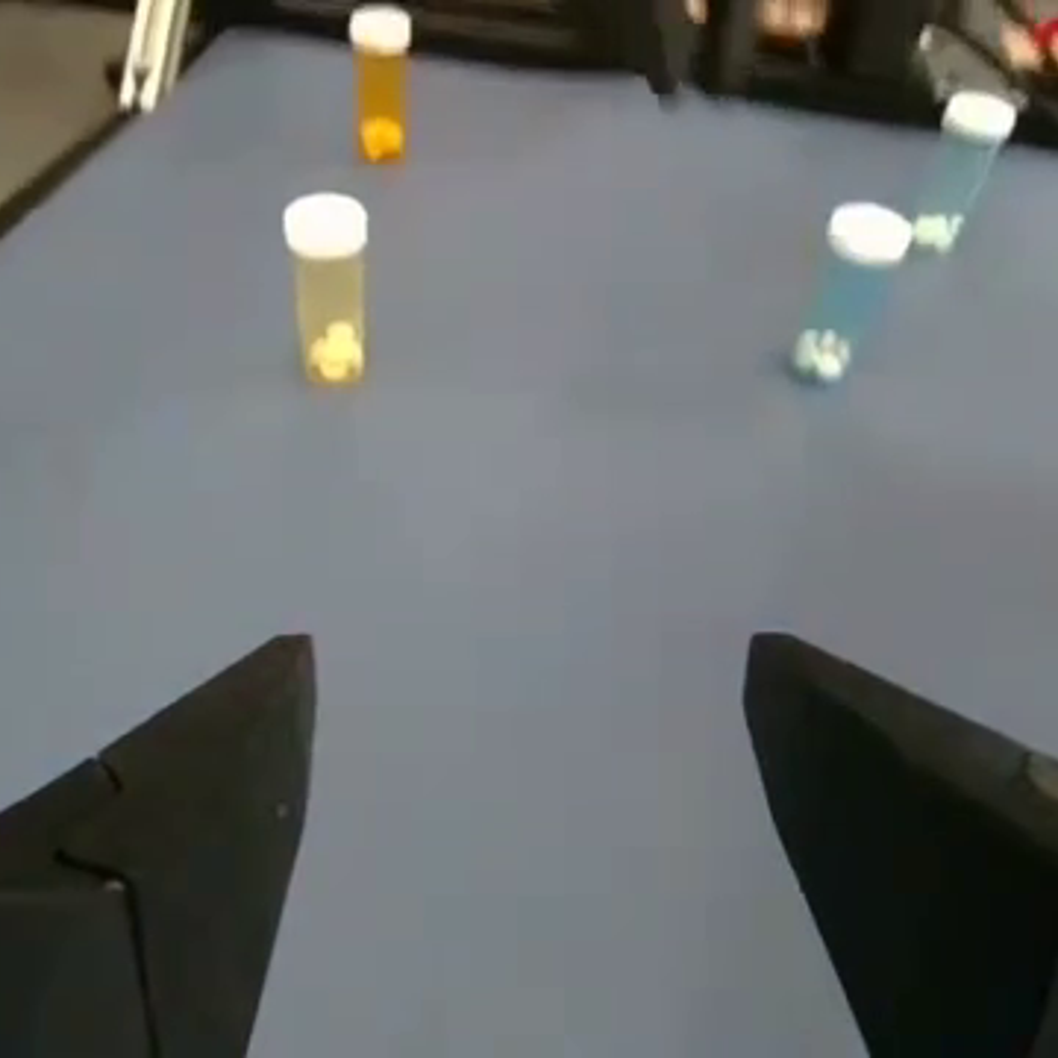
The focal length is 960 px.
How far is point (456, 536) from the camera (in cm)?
29.8
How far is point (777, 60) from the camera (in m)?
0.528
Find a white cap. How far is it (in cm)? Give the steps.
Location: (871, 233)
Edge pixels: (830, 221), (905, 246)
Span in the image = √((905 − 830)² + (246 − 221)²) = 79 px
Actual span ≈ 2.6 cm
Distance = focal length × actual span / span in the image = 960 × 2.6 / 79 = 31.6 cm
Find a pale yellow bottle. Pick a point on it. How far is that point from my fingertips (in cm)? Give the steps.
Where the fingertips would meet: pixel (557, 685), depth ≈ 10.9 cm
Pale yellow bottle: pixel (324, 221), depth ≈ 30.9 cm
Ahead = object depth − fingertip depth = 30.9 − 10.9 = 20.0 cm
Right of the fingertips ≈ -5.6 cm
Down from the fingertips ≈ -11.6 cm
Distance = √(ahead² + right² + down²) = √(20.0² + (-5.6)² + (-11.6)²) = 23.8 cm
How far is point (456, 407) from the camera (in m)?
0.340
